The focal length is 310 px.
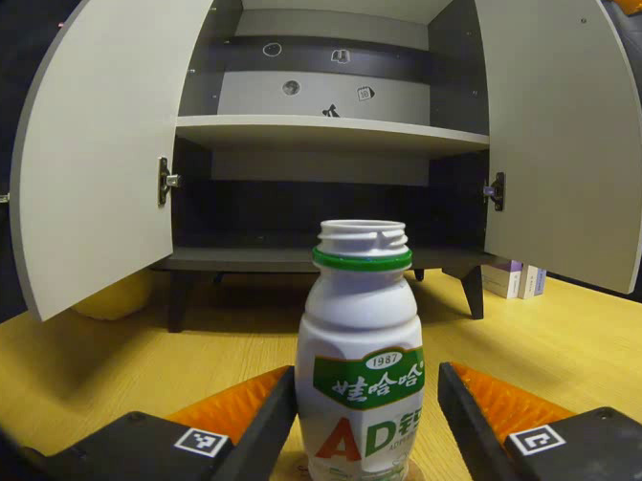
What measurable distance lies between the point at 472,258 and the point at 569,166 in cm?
20.9

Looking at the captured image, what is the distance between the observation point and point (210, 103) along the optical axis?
0.543 m

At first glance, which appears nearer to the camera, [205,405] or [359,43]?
[205,405]

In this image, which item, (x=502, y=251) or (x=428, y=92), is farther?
(x=428, y=92)

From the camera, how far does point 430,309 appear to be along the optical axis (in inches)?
20.64

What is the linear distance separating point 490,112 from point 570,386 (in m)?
0.474

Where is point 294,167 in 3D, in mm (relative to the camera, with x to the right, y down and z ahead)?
(-59, -171, 622)

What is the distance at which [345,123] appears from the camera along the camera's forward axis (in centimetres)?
37.7

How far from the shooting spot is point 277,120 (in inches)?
14.46

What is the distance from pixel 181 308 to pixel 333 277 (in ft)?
1.278

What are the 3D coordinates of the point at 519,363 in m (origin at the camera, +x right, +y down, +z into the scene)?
(0.253, 0.194, 0.314)

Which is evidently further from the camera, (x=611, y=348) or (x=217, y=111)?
(x=217, y=111)

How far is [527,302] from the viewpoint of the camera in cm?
51.0

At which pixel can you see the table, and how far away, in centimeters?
(599,345), 29.9 centimeters

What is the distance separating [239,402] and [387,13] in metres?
0.888

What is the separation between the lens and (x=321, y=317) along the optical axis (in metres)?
0.113

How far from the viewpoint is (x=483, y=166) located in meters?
0.432

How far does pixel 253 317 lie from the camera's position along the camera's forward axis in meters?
0.501
